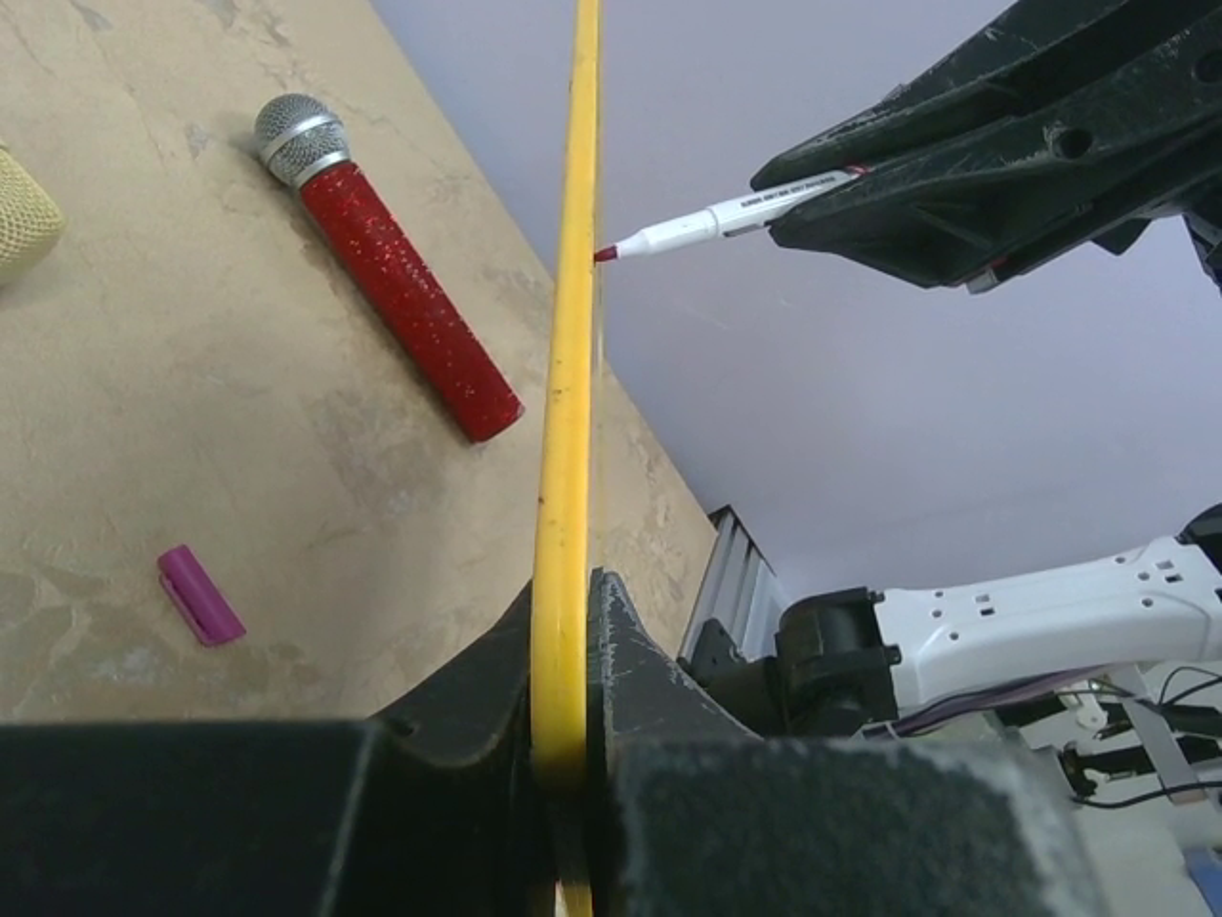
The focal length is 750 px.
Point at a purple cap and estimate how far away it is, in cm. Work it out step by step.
Pixel: (188, 587)
Opposite edges: (165, 552), (226, 640)
Size in pixels = √((226 − 165)² + (640 − 552)²) = 107 px
True size ≈ 4.0 cm
Distance from the camera = focal length × true size / size in pixels = 750 × 4.0 / 107 = 28.0 cm
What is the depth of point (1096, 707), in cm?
122.6
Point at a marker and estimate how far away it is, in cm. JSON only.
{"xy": [745, 214], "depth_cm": 20.8}
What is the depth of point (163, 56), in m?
0.413
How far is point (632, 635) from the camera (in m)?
0.107
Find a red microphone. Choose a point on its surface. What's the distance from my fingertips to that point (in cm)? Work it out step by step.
Where the fingertips would meet: at (581, 587), depth ≈ 14.8 cm
Red microphone: at (298, 132), depth ≈ 41.6 cm
Forward = object depth − fingertip depth = 41.6 − 14.8 = 26.8 cm
Right of the fingertips ≈ -17.5 cm
Down from the fingertips ≈ -21.1 cm
Total distance = √(forward² + right² + down²) = √(26.8² + (-17.5)² + (-21.1)²) = 38.3 cm
